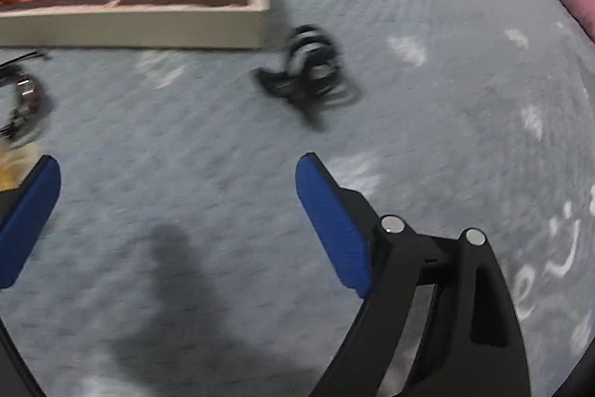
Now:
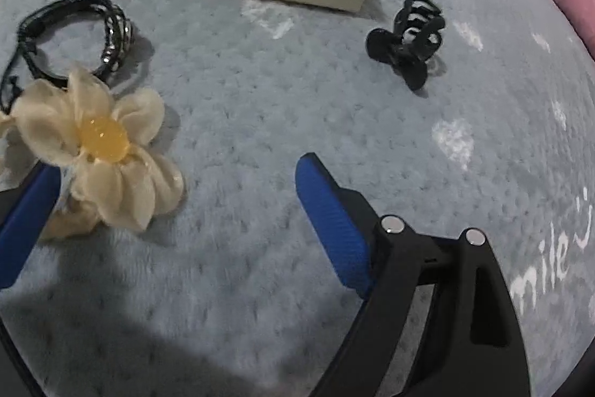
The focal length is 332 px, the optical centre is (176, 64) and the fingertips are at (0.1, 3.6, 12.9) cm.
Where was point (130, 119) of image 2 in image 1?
[16, 165]
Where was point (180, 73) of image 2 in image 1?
[68, 126]
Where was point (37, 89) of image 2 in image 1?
out of view
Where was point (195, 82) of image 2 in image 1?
[77, 134]
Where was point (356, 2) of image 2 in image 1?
[253, 40]
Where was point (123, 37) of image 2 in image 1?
[24, 98]
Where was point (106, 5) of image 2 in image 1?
[21, 71]
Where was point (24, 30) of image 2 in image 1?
out of view
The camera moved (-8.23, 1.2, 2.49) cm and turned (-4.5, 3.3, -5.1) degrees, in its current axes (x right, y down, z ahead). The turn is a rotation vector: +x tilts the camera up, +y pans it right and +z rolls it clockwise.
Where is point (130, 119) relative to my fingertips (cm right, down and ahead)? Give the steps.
Same point in image 1: (16, 165)
Lens distortion: too large to triangulate
Depth by eye: about 12.8 cm
Right of the camera = (x - centre x) * depth / focal length = (130 - 176) * 12.8 / 332 = -1.8 cm
Down from the camera = (y - centre y) * depth / focal length = (119 - 64) * 12.8 / 332 = 2.1 cm
Offset = (right, down, depth) - fingertips = (-1.8, 2.1, 12.8) - (0.1, 3.6, 12.9) = (-1.9, -1.5, -0.1) cm
Would closing now pinch that exact spot? maybe
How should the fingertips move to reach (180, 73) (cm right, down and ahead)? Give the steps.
Same point in image 1: (68, 126)
Lens distortion: small
Without the rotation = (68, 126) rotated by (4.5, -3.3, 5.1) degrees = (44, 90)
Disparity in x = 44 - 180 = -136 px
Pixels from centre = 44 - 176 = -132 px
Depth = (focal length * move right - pixels from centre * move ahead) / disparity = (332 * (-8.23) - (-132) * 2.49) / (-136) = (-2732.36 - (-328.68)) / (-136) = -2403.68 / (-136) = 17.7 cm
Right of the camera = (x - centre x) * depth / focal length = (180 - 176) * 17.7 / 332 = 0.2 cm
Down from the camera = (y - centre y) * depth / focal length = (73 - 64) * 17.7 / 332 = 0.5 cm
Offset = (right, down, depth) - fingertips = (0.2, 0.5, 17.7) - (0.1, 3.6, 12.9) = (0.1, -3.1, 4.8) cm
Would closing now pinch that exact spot? no
